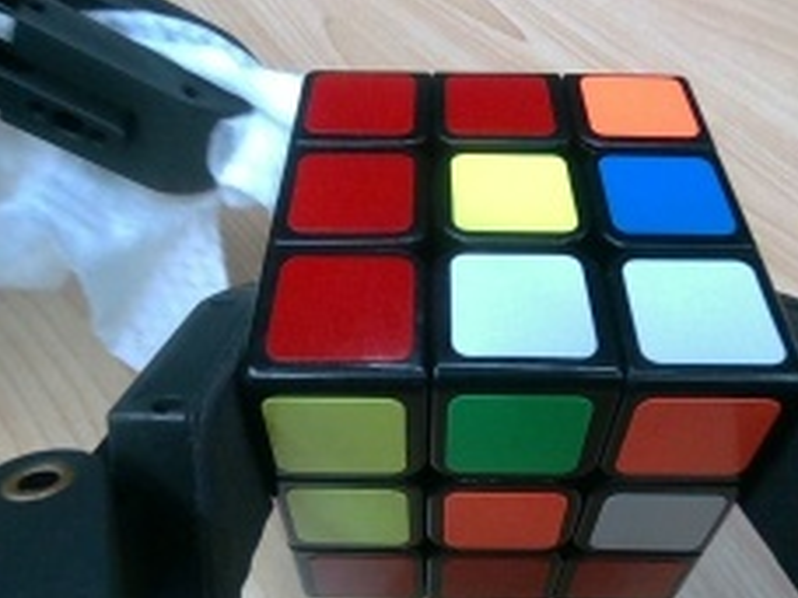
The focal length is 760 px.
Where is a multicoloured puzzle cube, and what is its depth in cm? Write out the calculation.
Location: (519, 340)
Endpoints: (253, 337), (785, 337)
Size in pixels = 785 − 253 = 532 px
Physical size ≈ 4.9 cm
Distance = focal length × physical size / size in pixels = 760 × 4.9 / 532 = 7.0 cm
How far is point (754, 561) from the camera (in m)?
0.157
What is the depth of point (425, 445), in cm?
7.4
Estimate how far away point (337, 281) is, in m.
0.074
